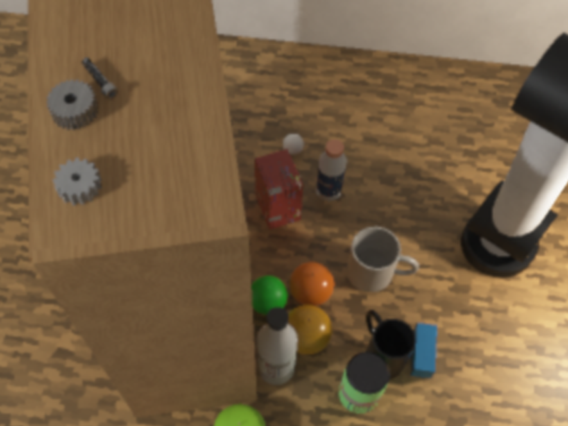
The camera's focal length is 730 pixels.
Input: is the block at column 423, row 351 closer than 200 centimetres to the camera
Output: Yep
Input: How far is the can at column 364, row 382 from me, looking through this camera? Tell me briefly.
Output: About 107.1 centimetres from the camera.
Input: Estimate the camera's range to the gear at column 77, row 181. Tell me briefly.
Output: 67.8 centimetres.
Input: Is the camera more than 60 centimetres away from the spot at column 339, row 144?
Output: Yep
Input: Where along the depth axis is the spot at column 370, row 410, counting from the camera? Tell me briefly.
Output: That's 116.4 centimetres.
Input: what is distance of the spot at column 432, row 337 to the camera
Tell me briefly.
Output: Around 119.8 centimetres.
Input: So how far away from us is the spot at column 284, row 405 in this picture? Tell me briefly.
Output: Close to 117.2 centimetres.
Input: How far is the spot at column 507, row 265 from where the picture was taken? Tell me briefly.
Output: It's roughly 126.8 centimetres from the lens.
